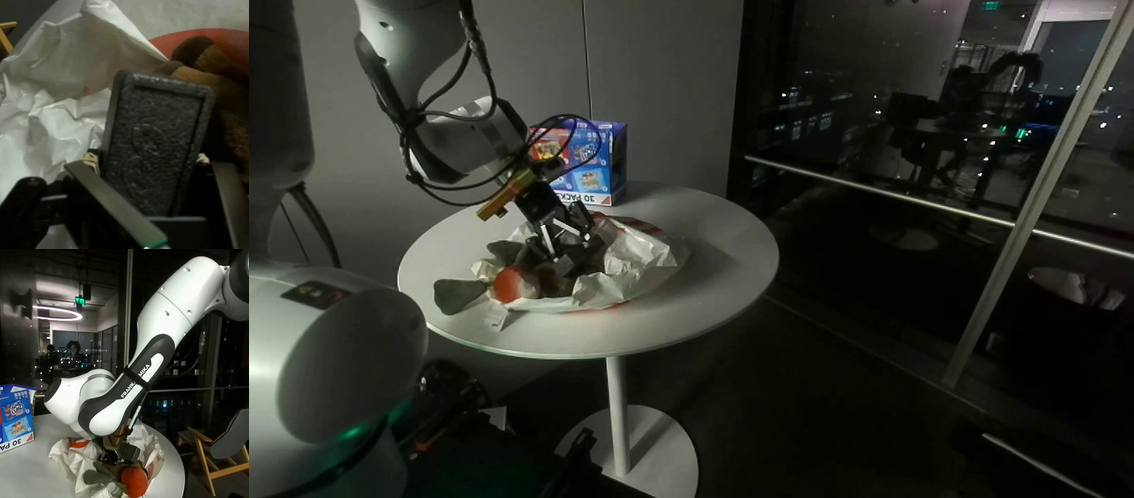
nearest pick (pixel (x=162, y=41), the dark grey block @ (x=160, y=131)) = dark grey block @ (x=160, y=131)
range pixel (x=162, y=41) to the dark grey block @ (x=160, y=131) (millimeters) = 116
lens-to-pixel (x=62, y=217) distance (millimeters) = 113
